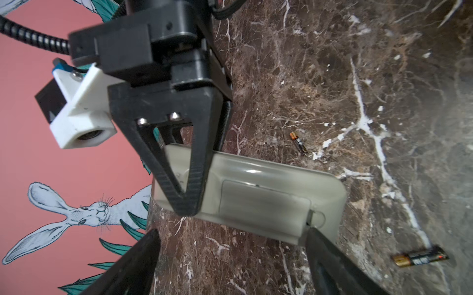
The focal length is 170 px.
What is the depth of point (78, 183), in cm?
47.4
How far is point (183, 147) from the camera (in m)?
0.122
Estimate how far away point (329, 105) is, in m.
0.265
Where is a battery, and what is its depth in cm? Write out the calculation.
Position in the image: (294, 137)
Edge pixels: (291, 132), (305, 153)
Apparent span = √((305 − 291)² + (153 − 132)²) = 25 px
Physical span ≈ 4.0 cm
Distance = focal length × physical span / apparent span = 170 × 4.0 / 25 = 27.2 cm
